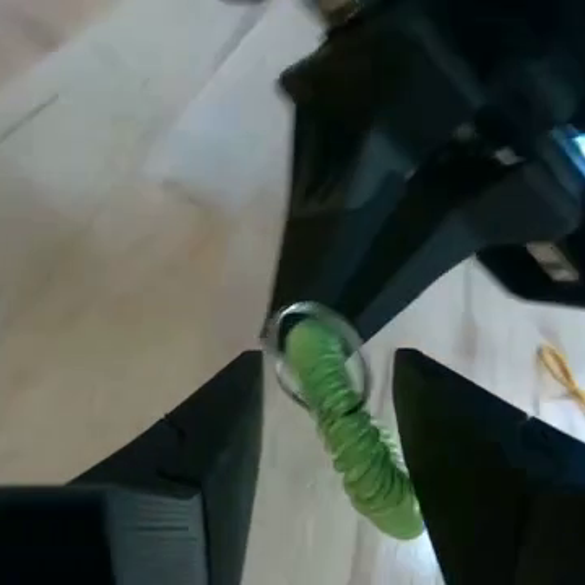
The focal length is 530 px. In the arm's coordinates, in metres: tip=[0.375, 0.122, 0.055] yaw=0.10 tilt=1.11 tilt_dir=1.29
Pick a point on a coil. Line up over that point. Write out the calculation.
Coil: at (353, 431)
Where the gripper would land: (181, 466)
Gap right in the picture ≈ -0.002 m
Gap up in the picture ≈ -0.013 m, ignoring height (the point only appears above the landing spot because of the viewpoint)
Picture right, in the arm's axes = (cos(yaw), sin(yaw)) = (cos(0.10), sin(0.10)) = (0.995, 0.100)
Picture up, in the arm's axes = (-sin(yaw), cos(yaw)) = (-0.100, 0.995)
Move = gap right × picture right + gap up × picture up = -0.002 × (0.995, 0.100) + (-0.013) × (-0.100, 0.995) = (-0.001, -0.013) m
New position = tip + move = (0.375, 0.122) + (-0.001, -0.013) = (0.374, 0.109) m
Length of the move = √((-0.001)² + (-0.013)²) = 0.013 m
Already lined up (within 0.02 m)? 0.013 < 0.02, so yes
